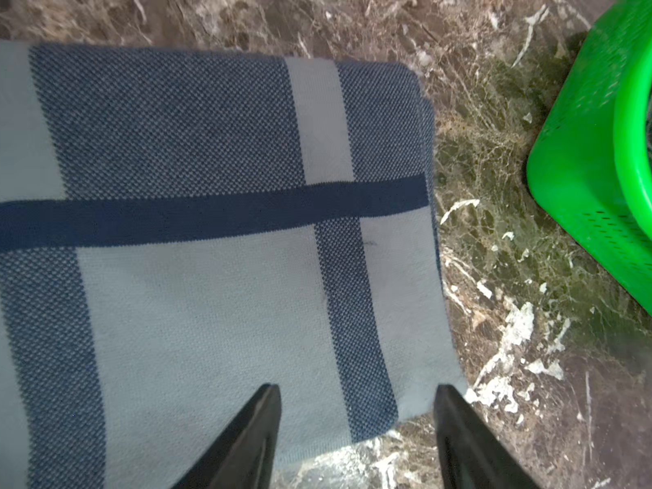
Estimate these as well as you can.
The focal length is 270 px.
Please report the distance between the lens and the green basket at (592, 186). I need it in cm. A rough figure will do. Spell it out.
Eighteen centimetres
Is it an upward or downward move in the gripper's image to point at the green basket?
Up
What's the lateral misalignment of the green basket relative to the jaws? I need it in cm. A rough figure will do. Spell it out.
Sixteen centimetres right
